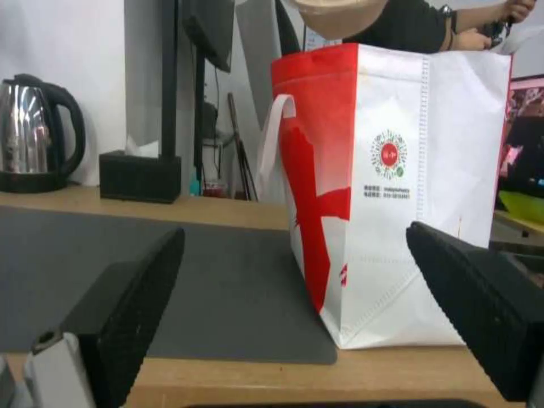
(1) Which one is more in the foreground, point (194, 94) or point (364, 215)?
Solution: Point (364, 215)
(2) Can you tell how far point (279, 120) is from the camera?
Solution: 36.1 centimetres
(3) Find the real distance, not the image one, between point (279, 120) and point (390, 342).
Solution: 25.6 centimetres
